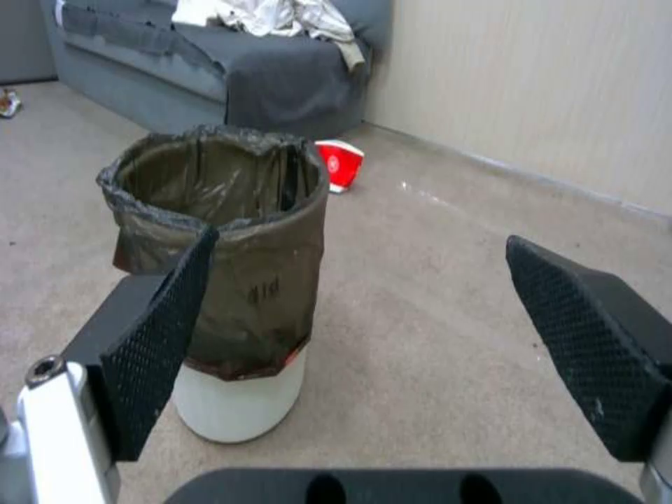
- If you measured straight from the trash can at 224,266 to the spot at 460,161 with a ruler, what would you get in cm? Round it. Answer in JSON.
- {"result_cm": 122}
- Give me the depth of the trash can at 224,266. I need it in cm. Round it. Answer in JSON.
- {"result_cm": 32}
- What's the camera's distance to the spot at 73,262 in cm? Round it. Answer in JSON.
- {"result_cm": 68}
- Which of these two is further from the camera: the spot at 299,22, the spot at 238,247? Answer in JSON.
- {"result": "spot at 299,22"}
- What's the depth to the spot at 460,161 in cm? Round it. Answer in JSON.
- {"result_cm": 135}
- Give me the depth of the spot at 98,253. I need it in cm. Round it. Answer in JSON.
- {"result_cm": 71}
